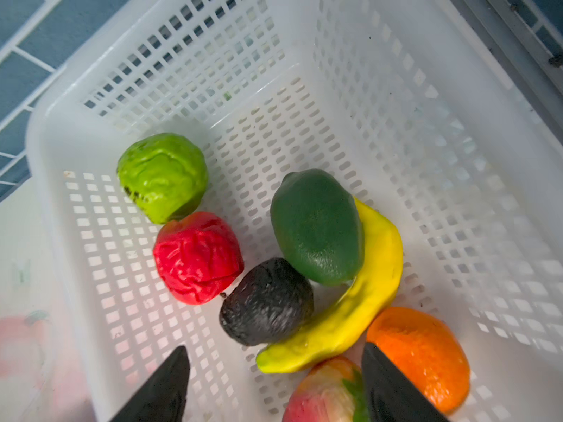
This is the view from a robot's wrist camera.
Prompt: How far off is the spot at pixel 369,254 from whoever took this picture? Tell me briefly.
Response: I'd estimate 18.4 cm.

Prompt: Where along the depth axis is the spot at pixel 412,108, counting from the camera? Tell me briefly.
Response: 14.7 cm or so.

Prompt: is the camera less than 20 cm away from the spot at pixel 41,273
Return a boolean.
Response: False

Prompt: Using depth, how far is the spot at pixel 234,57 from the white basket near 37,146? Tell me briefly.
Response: Around 17.2 cm.

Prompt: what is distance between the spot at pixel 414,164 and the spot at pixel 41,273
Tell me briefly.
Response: ~46.0 cm

